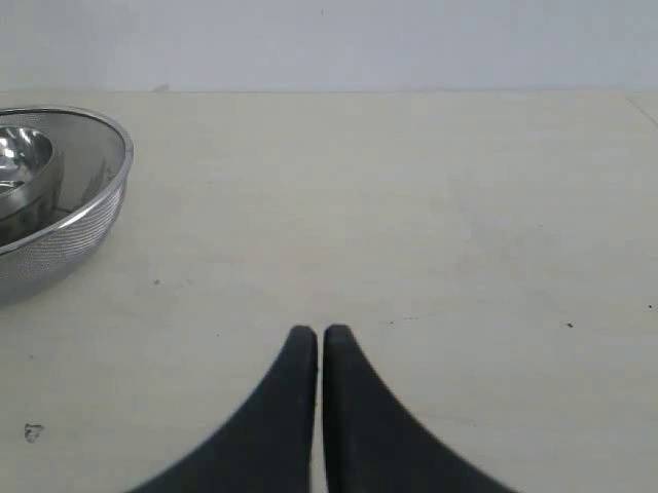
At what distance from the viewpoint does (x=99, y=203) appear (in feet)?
1.045

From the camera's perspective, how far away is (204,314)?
0.340 metres

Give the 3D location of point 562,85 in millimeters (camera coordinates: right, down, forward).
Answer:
(297, -176, 644)

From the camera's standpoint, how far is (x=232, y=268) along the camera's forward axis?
37.6 cm

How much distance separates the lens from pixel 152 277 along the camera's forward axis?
37.2 centimetres

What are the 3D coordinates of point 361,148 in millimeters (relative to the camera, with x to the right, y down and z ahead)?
(36, -80, 528)

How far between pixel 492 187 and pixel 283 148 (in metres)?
0.214

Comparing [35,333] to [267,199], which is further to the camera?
[267,199]

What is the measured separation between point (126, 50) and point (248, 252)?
1.270ft

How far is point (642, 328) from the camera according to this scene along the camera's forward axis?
1.059 ft

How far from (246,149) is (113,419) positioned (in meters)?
0.315

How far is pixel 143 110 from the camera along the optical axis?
61.7 centimetres

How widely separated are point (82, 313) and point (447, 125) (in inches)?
16.17

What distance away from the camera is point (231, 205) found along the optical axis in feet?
1.455

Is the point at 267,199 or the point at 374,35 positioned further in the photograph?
the point at 374,35

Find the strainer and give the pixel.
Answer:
(77,210)

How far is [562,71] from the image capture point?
0.632 meters
